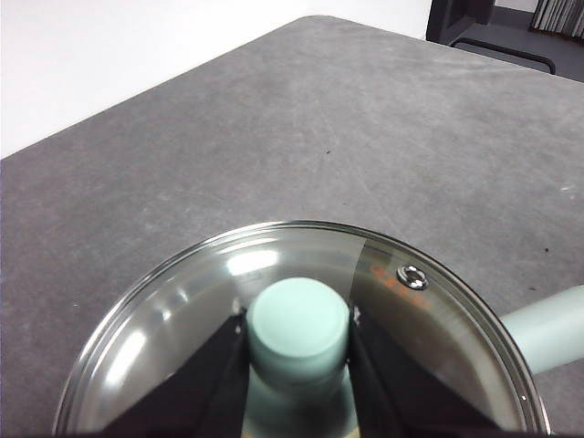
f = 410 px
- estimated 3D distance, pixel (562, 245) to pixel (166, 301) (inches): 15
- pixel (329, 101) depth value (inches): 22
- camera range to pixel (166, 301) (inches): 7
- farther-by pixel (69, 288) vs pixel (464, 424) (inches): 11
